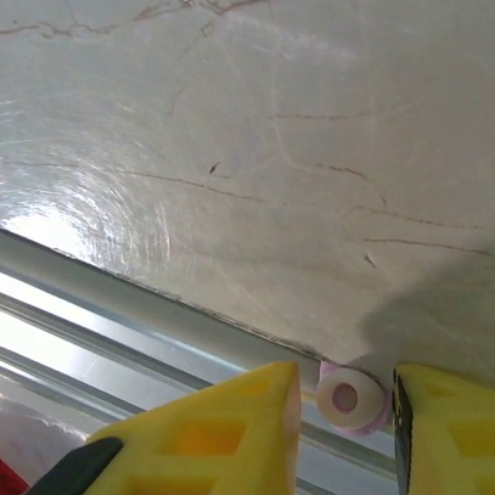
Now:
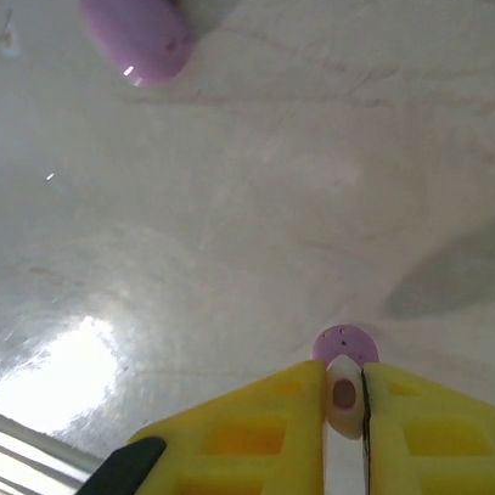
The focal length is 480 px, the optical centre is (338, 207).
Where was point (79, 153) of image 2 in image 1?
out of view
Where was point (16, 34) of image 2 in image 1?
out of view
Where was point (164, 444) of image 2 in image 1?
on the gripper
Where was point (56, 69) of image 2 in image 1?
out of view
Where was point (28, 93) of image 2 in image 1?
out of view
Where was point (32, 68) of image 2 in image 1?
out of view
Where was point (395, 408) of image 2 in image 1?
on the gripper
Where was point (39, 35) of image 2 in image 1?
out of view
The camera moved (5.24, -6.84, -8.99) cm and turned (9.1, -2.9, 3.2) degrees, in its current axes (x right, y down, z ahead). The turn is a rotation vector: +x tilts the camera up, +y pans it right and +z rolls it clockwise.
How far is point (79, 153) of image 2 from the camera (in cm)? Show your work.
Same point in image 1: out of view, so can't triangulate
Estimated depth: about 12.0 cm
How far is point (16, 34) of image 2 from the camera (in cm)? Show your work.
Same point in image 1: out of view, so can't triangulate
Estimated depth: about 10.9 cm
